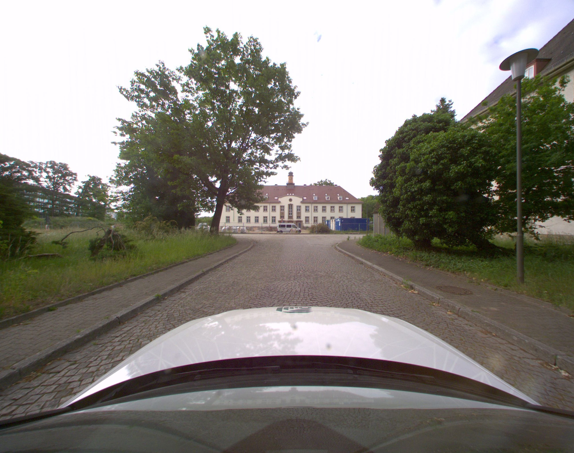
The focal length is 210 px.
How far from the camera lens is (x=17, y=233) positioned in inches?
327

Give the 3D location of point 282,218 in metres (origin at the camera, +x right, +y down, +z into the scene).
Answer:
(-3.19, -2.25, 75.34)

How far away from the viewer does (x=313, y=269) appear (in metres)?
7.36

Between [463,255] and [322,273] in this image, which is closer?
[322,273]

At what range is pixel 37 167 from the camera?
77983 millimetres

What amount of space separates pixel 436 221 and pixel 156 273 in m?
9.83

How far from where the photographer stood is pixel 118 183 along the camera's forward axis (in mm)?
25795

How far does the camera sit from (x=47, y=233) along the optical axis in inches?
378

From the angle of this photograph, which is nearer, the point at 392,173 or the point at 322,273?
the point at 322,273

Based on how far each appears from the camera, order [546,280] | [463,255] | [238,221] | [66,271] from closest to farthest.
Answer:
[546,280]
[66,271]
[463,255]
[238,221]

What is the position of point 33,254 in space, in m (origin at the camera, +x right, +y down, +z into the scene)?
(-10.54, 1.17, 8.78)

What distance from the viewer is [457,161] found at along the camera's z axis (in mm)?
7588

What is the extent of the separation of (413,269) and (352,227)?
3797 cm

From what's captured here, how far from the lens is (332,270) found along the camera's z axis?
7.32m

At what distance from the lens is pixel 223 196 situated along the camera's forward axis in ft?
67.3

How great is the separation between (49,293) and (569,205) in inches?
642

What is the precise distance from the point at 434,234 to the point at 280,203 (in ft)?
223

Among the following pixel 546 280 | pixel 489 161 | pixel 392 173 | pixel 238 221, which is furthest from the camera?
pixel 238 221

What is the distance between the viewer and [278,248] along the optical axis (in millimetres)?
14685

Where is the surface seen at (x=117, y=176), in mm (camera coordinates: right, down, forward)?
(-21905, -6110, 27022)

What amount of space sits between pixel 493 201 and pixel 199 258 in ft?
44.5

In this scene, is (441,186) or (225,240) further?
(225,240)

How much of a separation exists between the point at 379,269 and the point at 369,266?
0.86 metres
